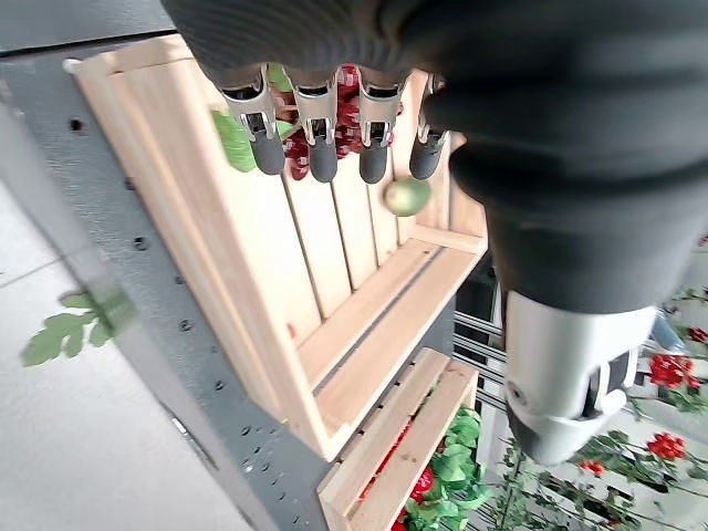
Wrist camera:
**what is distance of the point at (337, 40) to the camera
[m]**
0.07

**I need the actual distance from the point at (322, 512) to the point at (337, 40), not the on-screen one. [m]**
0.69

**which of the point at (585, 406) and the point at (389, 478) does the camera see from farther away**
point at (389, 478)

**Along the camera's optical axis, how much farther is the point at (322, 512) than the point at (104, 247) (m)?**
0.34

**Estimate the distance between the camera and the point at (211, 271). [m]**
0.26

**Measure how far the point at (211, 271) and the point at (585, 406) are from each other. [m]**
0.25

